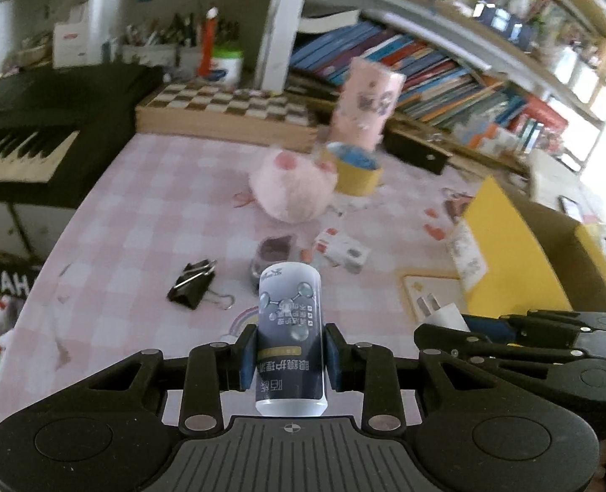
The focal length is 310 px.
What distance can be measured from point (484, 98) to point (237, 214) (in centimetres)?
68.7

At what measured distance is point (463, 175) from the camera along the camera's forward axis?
1.993 feet

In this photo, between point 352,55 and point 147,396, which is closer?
point 147,396

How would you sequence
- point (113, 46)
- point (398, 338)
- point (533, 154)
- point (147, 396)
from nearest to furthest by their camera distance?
point (147, 396) → point (398, 338) → point (113, 46) → point (533, 154)

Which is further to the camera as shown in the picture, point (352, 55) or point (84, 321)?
point (352, 55)

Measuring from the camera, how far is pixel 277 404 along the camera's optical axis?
0.12 m

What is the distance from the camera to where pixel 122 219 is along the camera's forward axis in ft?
0.96

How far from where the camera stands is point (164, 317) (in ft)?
0.76

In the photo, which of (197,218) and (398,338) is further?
(197,218)

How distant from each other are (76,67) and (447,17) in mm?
784

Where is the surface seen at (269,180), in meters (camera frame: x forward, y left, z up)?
(0.302, 0.032, 0.064)

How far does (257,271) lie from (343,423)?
20.7cm

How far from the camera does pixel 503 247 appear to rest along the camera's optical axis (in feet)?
0.93

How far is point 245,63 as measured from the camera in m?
0.66

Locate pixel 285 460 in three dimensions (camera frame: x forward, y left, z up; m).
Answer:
(0.049, 0.003, -0.040)

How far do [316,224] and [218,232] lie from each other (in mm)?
112

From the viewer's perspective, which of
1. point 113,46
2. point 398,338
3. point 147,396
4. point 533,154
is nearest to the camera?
point 147,396

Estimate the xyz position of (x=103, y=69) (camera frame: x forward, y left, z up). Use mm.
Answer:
(456, 391, 356)

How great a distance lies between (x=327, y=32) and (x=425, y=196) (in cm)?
39.1

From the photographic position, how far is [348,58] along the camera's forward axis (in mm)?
574

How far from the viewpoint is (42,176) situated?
0.961ft

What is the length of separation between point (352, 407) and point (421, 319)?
0.12 metres

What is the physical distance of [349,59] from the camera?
1.883 feet
